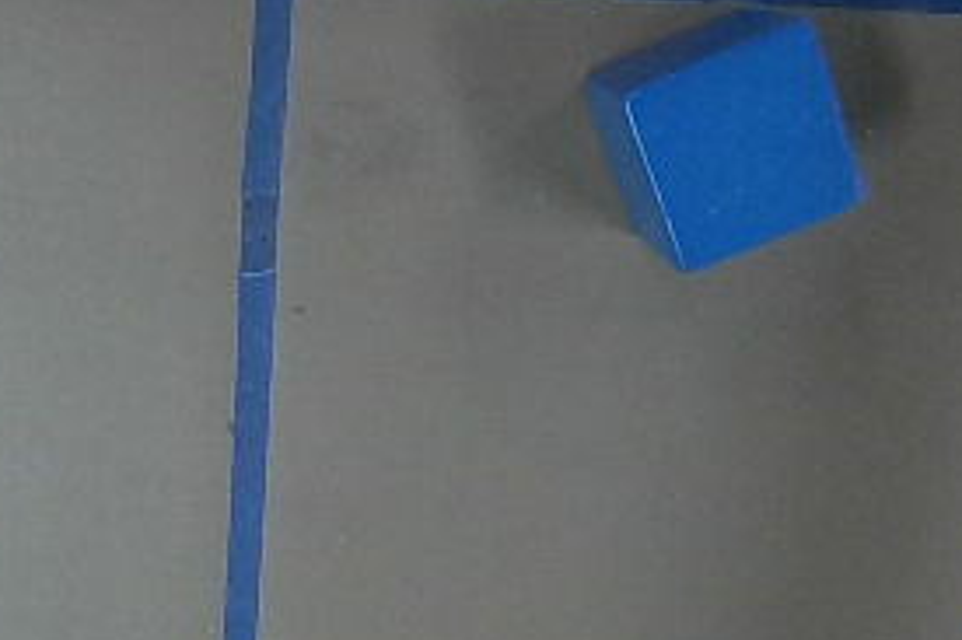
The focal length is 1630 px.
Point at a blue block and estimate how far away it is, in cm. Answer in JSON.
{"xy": [722, 120], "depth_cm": 39.3}
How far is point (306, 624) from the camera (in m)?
0.48
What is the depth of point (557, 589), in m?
0.48
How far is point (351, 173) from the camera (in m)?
0.45
